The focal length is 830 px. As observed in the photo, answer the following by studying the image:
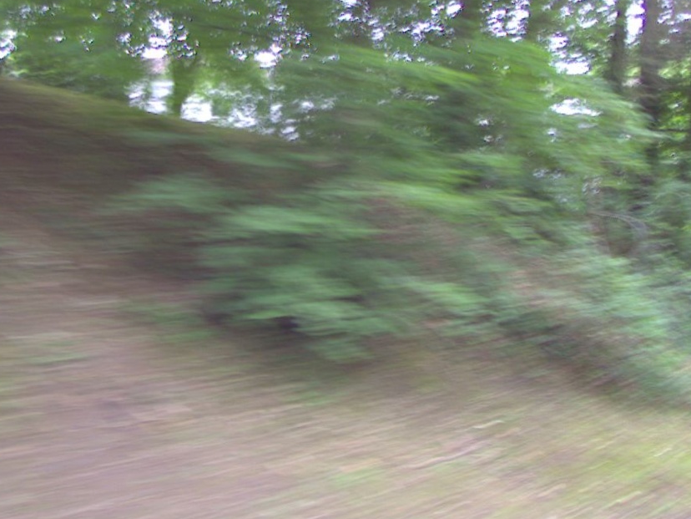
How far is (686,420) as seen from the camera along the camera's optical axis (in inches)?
401

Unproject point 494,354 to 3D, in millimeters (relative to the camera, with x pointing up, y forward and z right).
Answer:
(-964, 8966, 1516)

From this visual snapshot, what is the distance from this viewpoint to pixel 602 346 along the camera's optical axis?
10634 mm

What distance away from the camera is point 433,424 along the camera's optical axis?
707cm

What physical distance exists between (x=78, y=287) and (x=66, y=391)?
4.59ft

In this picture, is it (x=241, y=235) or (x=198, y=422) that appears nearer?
(x=198, y=422)

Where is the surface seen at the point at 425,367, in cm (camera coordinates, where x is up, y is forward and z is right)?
(-97, 791, 72)

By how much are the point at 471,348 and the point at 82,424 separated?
4.97 metres

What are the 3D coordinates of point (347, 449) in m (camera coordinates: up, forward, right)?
(-1.28, 5.84, 0.01)

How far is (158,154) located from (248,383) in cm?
429

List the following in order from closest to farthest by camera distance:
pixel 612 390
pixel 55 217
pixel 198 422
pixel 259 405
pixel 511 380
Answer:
pixel 198 422
pixel 259 405
pixel 55 217
pixel 511 380
pixel 612 390

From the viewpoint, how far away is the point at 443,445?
6.71 metres

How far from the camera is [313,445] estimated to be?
5.70 meters

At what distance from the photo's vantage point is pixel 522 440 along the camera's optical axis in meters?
7.45

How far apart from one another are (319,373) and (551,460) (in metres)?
2.12

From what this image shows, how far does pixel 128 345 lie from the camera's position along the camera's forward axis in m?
5.63

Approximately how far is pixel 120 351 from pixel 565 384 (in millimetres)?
5531

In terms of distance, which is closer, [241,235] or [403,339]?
[241,235]

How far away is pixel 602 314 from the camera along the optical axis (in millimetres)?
9876

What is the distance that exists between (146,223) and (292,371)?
7.20 ft

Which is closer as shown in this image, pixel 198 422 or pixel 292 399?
pixel 198 422

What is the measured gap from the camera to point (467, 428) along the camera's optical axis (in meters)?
7.40

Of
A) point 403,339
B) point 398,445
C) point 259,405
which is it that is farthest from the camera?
point 403,339
